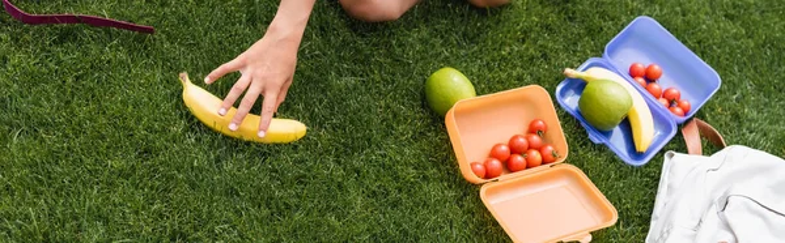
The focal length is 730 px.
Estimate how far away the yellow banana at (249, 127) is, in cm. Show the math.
Endpoints: (179, 79), (306, 134)
True size ≈ 41.0 cm
Apparent size = √((306 - 179)² + (134 - 79)²) = 138 px
Depth = focal length × true size / apparent size = 730 × 41.0 / 138 = 216.9 cm
